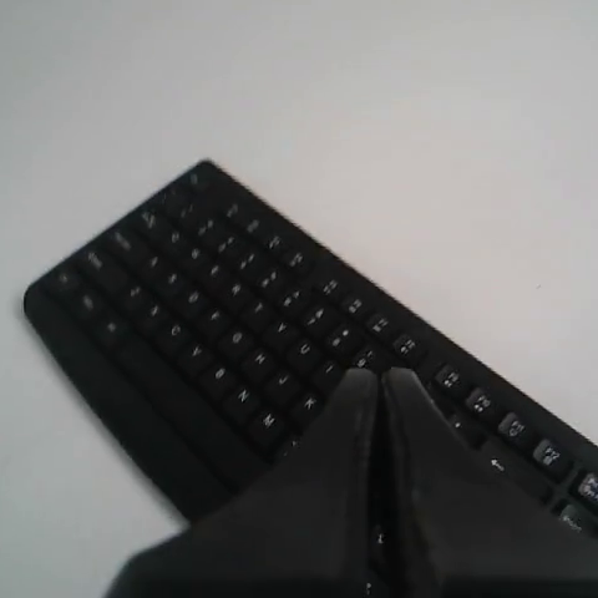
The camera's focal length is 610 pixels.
Depth of the keyboard at <203, 324> from the viewer? Use meters.
0.333
does the gripper need to shift left to line up with the keyboard at <203, 324>
Write 1 for yes and 0 for no.
1
